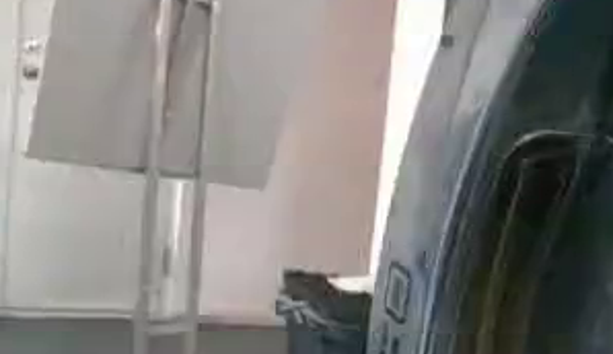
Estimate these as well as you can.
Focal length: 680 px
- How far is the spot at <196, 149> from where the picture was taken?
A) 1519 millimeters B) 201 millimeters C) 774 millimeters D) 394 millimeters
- A
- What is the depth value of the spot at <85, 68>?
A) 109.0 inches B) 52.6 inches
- B
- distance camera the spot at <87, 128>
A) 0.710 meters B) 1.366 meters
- B
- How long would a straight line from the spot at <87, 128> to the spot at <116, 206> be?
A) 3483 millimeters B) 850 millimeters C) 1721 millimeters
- C
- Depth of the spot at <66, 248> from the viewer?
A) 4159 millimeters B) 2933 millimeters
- B
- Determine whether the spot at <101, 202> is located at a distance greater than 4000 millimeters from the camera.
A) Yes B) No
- B
